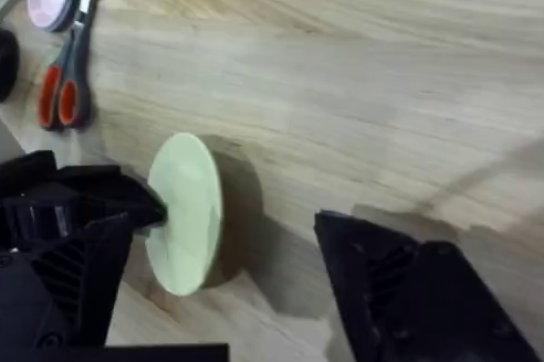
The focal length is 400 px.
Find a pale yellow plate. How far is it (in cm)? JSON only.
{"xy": [185, 180], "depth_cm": 28.9}
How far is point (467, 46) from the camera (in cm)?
20.3
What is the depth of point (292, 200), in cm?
25.9
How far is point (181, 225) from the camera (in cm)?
29.1
